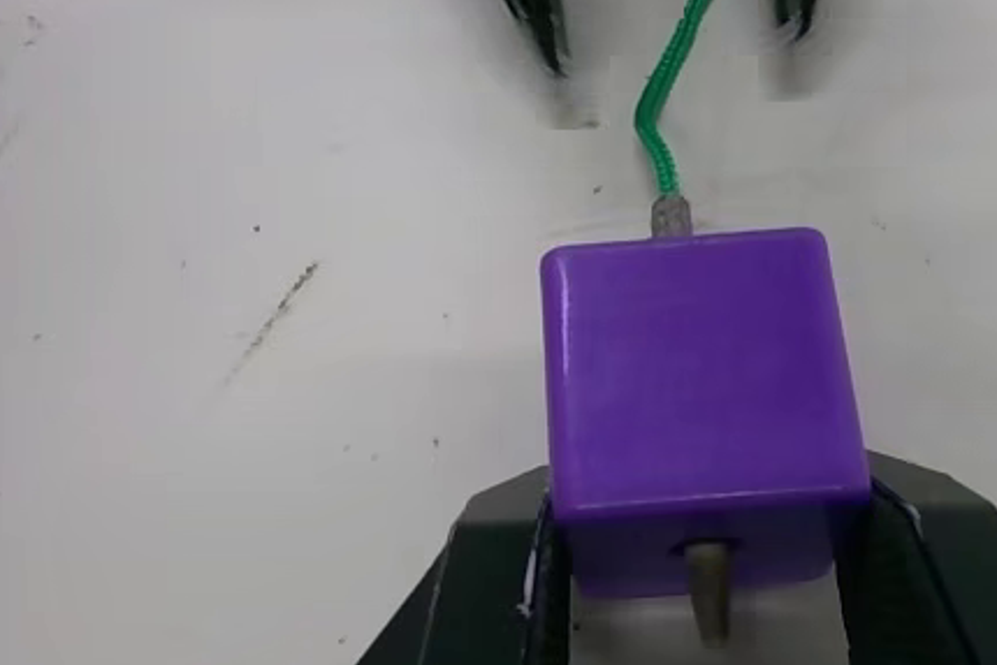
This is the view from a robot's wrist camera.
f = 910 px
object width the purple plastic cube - 28 mm.
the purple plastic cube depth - 82 mm.
